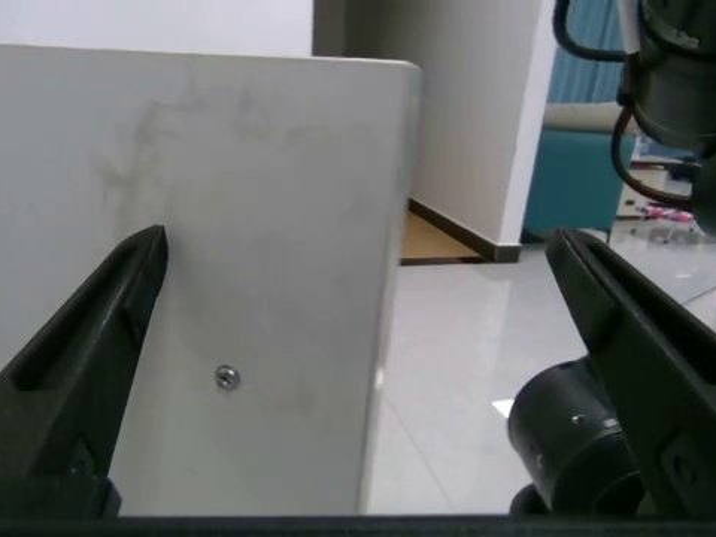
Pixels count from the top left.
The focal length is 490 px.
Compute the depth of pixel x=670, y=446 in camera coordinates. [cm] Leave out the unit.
8.6
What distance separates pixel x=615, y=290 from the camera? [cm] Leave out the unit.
10.5
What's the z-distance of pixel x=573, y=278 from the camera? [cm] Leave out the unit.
11.9
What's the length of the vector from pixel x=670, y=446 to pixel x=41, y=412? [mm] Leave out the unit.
103
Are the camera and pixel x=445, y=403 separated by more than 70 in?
no
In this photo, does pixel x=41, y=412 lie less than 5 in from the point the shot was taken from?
yes
